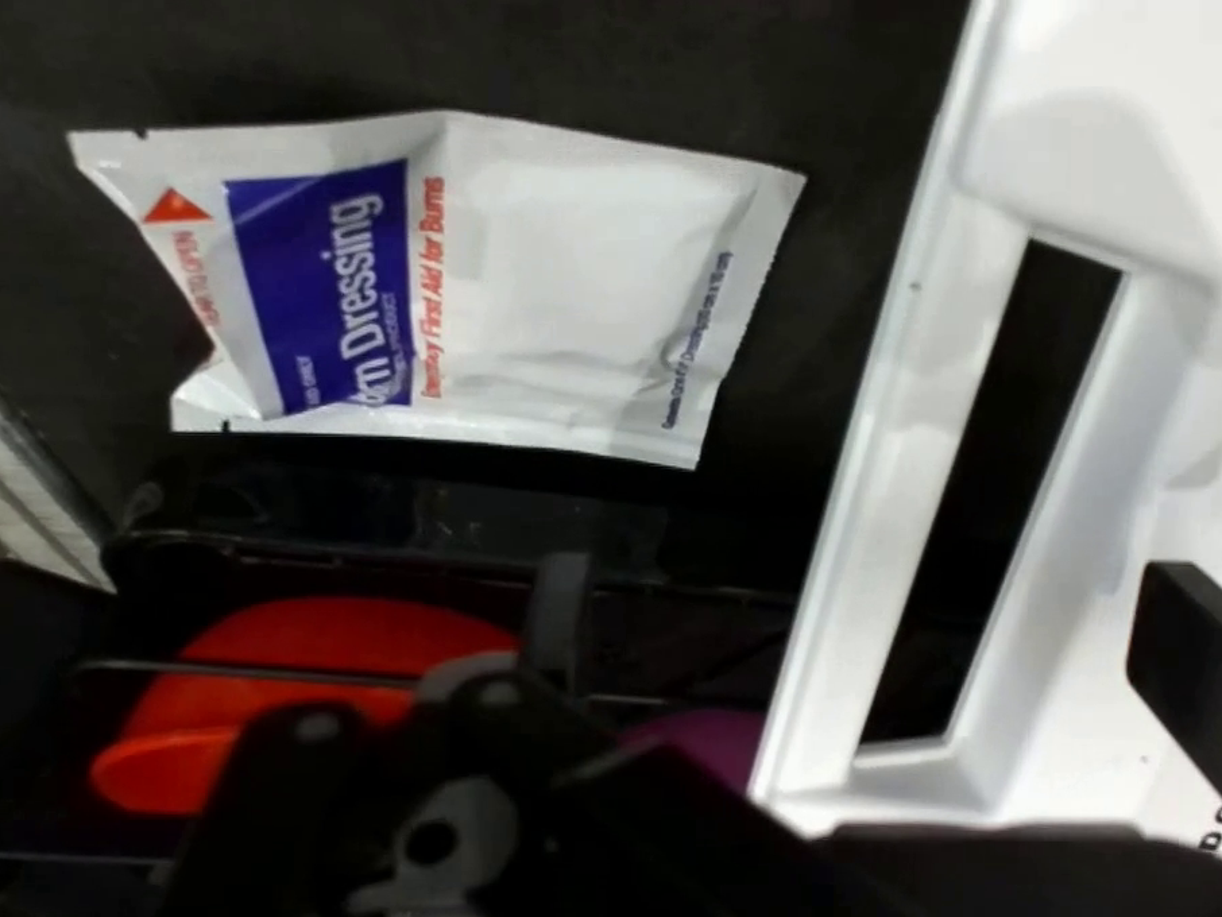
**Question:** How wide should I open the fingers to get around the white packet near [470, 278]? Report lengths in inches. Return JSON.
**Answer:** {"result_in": 5.0}

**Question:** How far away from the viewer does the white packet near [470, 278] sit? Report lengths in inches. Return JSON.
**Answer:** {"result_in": 9.0}

